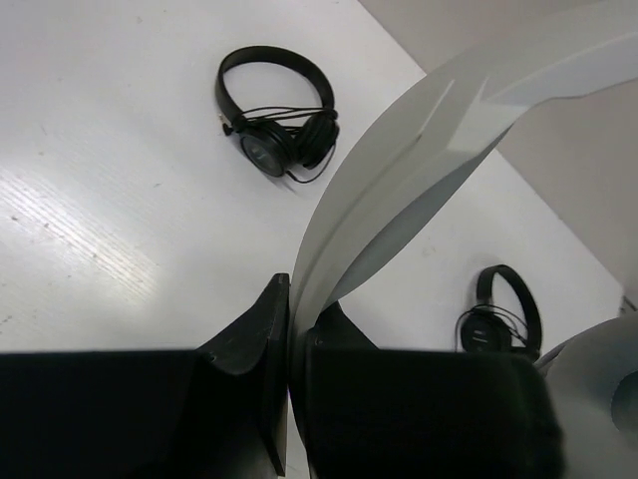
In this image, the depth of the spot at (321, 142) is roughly 45.5 cm.
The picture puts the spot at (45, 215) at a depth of 37.4 cm.
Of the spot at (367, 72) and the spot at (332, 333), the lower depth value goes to the spot at (332, 333).
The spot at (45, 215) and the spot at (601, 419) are 44.8 cm apart.
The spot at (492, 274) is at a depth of 58.3 cm.
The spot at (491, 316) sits 54.7 cm from the camera.
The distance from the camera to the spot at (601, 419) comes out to 15.7 cm.
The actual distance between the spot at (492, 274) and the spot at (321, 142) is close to 33.1 cm.
